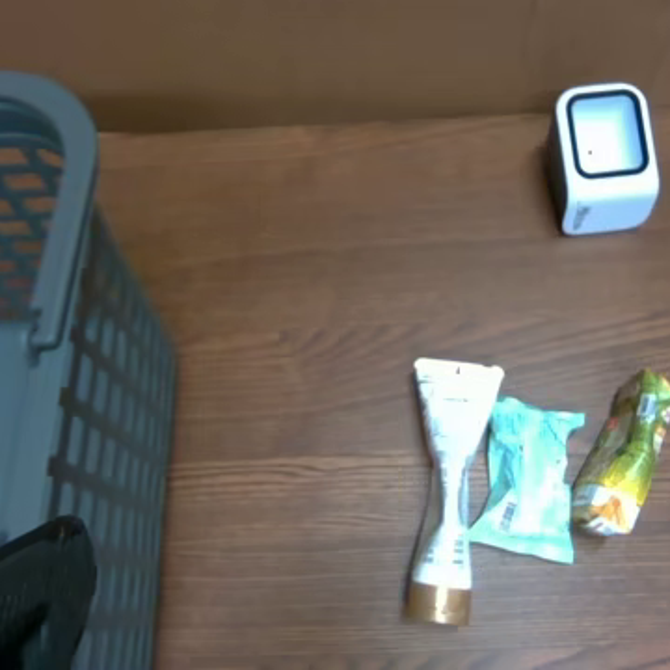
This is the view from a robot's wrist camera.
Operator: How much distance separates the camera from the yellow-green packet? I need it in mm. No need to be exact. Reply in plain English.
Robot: Somewhere near 462 millimeters.
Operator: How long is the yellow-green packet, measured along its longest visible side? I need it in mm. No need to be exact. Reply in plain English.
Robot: It comes to about 138 millimeters.
